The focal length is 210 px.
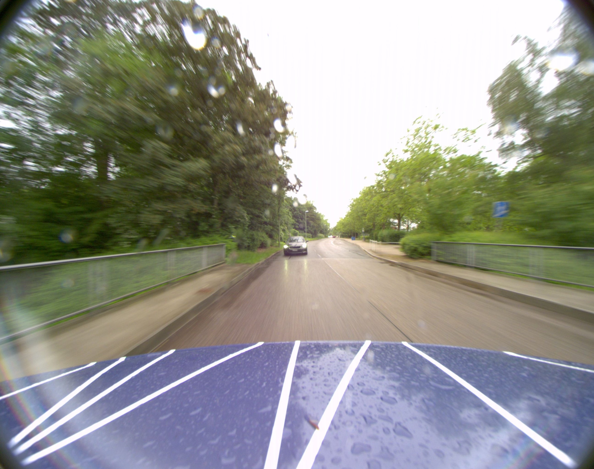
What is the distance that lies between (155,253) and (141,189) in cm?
349

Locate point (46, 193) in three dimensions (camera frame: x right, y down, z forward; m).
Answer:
(-13.57, -2.35, 11.24)

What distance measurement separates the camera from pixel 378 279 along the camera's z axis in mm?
8595

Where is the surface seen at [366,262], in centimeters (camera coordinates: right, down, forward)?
(456, 173, 1390)

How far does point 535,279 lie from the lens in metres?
5.69

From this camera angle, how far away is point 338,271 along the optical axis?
10.4 meters

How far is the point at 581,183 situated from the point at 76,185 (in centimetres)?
2513

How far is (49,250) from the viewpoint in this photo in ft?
34.2

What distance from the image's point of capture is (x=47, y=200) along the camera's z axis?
11833mm

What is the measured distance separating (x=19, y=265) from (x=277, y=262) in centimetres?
1206

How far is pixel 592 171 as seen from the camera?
951cm

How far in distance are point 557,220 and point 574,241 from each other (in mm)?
1290

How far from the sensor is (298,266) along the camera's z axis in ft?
36.8

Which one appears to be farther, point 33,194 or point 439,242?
point 33,194

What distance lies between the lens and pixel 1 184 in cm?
1184

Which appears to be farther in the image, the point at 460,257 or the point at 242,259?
the point at 242,259

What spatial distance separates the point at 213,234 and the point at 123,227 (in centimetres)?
398

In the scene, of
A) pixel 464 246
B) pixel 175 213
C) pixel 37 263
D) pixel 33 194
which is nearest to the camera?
pixel 175 213

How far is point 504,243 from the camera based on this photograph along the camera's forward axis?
8.62m

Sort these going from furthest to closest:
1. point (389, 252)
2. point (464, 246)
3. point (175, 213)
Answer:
point (389, 252) → point (464, 246) → point (175, 213)

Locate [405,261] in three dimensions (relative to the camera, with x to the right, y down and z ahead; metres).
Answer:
(6.38, 1.45, 12.39)

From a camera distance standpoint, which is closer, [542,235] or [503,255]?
[503,255]

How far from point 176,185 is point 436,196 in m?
11.5
